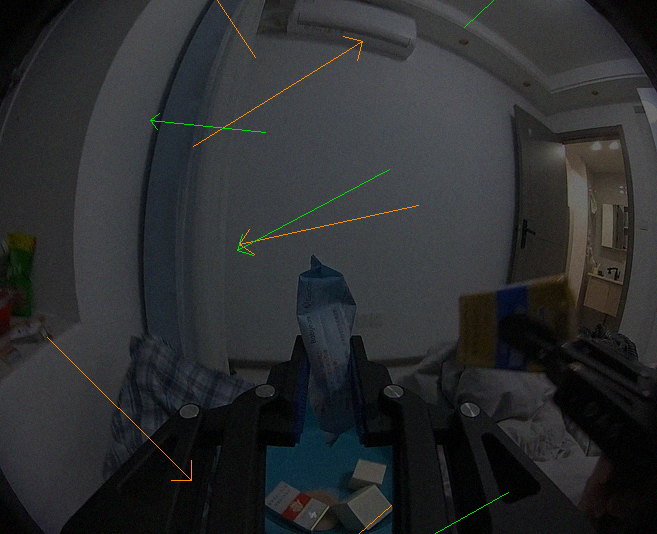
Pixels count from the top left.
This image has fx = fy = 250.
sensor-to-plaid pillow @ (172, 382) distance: 0.40 m
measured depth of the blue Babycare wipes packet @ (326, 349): 0.10 m
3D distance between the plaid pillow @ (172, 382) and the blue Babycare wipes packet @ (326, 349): 0.47 m
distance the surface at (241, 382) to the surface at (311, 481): 0.29 m
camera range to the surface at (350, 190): 1.30 m
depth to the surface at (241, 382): 0.54 m
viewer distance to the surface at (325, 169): 1.26 m
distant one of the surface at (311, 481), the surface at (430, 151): the surface at (430, 151)
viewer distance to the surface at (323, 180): 1.27 m
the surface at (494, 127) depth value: 1.37 m
